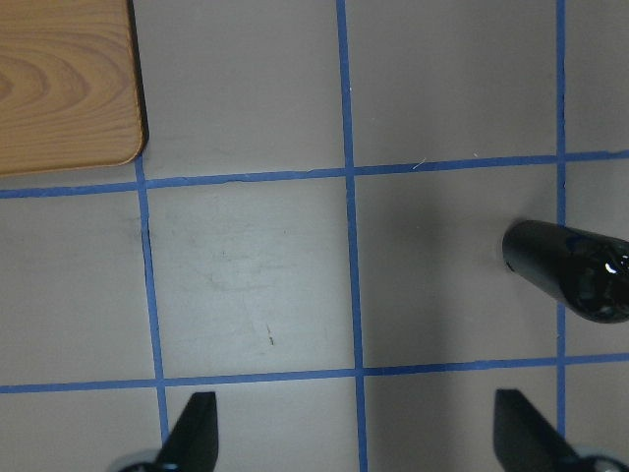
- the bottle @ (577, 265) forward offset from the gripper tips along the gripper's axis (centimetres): 22
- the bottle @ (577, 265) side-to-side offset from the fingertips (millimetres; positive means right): 202
